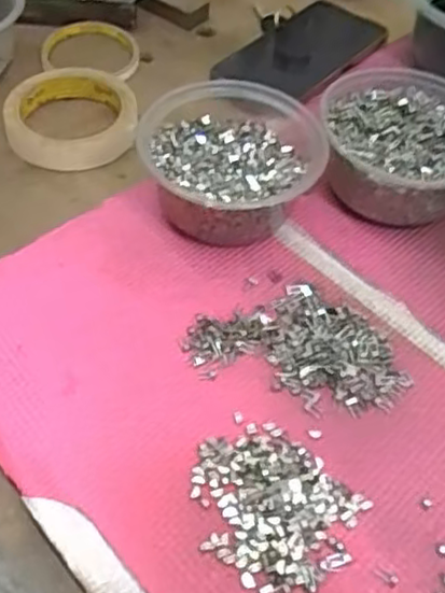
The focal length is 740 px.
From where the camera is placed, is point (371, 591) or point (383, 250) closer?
point (371, 591)

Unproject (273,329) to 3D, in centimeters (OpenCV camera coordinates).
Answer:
(2.9, 1.9, 43.6)

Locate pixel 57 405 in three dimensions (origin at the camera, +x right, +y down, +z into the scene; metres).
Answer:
(-0.088, 0.058, 0.397)

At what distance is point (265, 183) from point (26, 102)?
0.205 metres

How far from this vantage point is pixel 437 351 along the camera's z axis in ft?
1.447

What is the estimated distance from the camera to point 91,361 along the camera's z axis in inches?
16.40

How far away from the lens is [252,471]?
384 mm

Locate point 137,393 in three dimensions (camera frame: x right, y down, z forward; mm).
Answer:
(-46, 52, 407)

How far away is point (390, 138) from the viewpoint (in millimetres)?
504

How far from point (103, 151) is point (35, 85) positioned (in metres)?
0.087

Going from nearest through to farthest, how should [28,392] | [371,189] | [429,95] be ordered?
[28,392] < [371,189] < [429,95]

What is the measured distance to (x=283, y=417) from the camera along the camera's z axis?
0.406 m

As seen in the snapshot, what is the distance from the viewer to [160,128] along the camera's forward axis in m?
0.465

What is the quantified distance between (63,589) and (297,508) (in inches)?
4.58

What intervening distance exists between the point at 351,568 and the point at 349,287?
0.548ft

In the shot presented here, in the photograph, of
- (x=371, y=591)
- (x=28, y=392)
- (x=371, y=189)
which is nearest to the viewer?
(x=371, y=591)

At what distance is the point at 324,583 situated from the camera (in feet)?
1.170

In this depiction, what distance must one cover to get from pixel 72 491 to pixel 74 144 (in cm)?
25.4

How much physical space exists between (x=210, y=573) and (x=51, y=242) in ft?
0.727

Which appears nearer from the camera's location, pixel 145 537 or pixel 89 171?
pixel 145 537

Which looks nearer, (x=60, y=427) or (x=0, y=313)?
(x=60, y=427)

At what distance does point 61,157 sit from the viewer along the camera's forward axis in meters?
0.520

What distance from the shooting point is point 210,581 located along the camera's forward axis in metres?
0.353
